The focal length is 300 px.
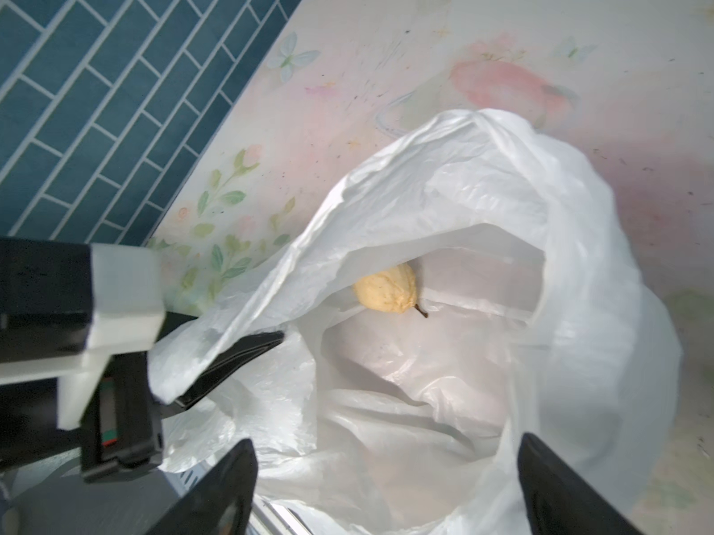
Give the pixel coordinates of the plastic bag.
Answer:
(573,231)

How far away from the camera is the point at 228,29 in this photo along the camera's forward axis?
61.1 centimetres

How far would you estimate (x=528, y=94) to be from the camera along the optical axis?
39.8cm

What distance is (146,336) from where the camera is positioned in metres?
0.128

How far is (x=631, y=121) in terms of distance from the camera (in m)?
0.337

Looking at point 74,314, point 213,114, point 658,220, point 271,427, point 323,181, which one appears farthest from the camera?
point 213,114

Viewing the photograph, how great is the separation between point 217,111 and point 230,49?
0.367 ft

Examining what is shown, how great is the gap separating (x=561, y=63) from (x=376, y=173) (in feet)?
1.395

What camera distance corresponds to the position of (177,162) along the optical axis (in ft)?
2.069

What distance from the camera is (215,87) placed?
2.066 feet

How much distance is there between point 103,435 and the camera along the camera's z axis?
152 mm

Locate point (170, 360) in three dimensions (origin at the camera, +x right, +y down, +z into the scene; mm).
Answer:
(-98, 47, 168)

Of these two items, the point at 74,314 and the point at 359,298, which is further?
the point at 359,298

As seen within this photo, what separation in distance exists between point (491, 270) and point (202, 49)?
629 mm

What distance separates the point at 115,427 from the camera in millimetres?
154

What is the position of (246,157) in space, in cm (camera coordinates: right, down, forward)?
(-19.7, -18.5, 57.0)

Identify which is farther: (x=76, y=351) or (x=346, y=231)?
(x=346, y=231)

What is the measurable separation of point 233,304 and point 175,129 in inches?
22.27
